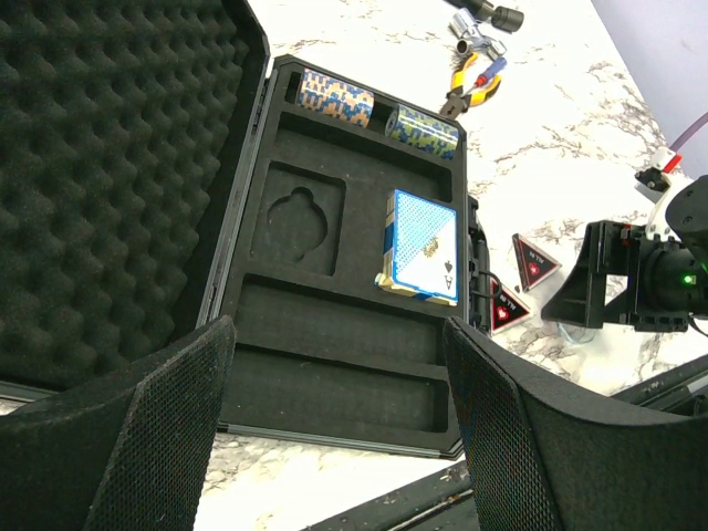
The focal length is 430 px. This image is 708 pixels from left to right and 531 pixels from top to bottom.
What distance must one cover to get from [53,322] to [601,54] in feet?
2.904

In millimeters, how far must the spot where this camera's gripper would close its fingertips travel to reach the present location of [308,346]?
173

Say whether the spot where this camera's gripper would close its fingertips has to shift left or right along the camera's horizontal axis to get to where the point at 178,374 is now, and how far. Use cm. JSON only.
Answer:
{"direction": "left", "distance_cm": 3.6}

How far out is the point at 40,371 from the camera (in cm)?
20.7

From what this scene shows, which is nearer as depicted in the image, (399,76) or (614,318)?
(614,318)

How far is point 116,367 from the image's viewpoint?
24.7cm

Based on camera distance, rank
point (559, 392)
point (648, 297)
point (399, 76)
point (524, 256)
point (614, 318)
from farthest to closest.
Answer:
point (399, 76) > point (524, 256) > point (614, 318) > point (648, 297) > point (559, 392)

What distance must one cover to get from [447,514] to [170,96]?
0.394 m

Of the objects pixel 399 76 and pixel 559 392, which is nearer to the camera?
pixel 559 392

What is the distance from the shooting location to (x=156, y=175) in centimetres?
28.6

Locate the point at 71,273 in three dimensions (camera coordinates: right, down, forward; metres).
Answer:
(-0.151, 0.002, 0.227)

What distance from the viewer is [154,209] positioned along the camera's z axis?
281 mm

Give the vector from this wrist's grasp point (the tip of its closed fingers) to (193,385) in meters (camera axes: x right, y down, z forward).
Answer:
(-0.036, 0.011, -0.037)

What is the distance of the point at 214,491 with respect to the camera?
0.304 meters

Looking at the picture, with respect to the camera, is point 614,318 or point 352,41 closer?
point 614,318

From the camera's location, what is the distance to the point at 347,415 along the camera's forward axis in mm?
327

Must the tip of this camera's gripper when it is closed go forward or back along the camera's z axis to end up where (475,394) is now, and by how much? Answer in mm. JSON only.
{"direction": "back", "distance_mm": 38}

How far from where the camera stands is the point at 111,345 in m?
0.246

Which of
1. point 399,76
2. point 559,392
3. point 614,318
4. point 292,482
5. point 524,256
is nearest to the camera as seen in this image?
point 559,392

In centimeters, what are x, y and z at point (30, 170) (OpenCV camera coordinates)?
(-16.0, -4.9, 21.0)

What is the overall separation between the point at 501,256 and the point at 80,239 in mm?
405

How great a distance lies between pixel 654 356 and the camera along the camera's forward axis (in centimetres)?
52.9

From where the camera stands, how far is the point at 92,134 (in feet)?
0.797

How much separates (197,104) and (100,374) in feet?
0.670

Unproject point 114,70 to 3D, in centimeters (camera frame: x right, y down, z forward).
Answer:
(-14.7, -12.1, 25.9)

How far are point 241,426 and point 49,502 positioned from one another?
0.229m

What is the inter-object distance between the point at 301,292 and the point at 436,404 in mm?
141
